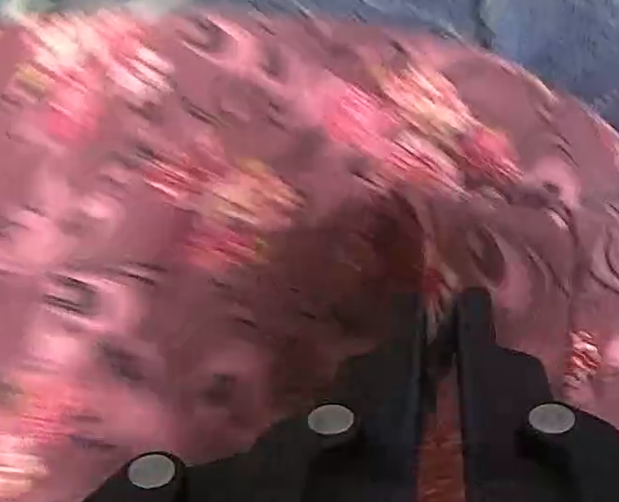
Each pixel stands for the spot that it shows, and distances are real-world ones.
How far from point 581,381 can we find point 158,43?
141 mm

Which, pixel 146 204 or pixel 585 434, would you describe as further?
pixel 146 204

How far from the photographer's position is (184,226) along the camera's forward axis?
14.2 centimetres

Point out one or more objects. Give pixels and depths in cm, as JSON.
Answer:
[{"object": "pink floral garment", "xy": [108, 218], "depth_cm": 14.0}]

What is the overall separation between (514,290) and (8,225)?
0.408ft

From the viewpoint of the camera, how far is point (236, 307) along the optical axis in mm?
136

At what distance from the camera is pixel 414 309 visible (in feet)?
0.356

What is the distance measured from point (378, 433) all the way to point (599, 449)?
0.101ft

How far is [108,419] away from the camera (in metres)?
0.123

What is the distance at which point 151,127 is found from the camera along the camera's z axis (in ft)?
0.488

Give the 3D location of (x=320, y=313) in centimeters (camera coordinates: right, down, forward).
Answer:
(0.2, 1.5, 13.6)

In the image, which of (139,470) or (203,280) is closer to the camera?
(139,470)

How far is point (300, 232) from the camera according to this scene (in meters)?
0.142

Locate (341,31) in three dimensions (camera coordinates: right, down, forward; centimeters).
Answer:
(0.8, -6.1, 15.5)

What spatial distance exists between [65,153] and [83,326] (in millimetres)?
47

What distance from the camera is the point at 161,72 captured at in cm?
15.2

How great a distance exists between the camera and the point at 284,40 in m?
0.154
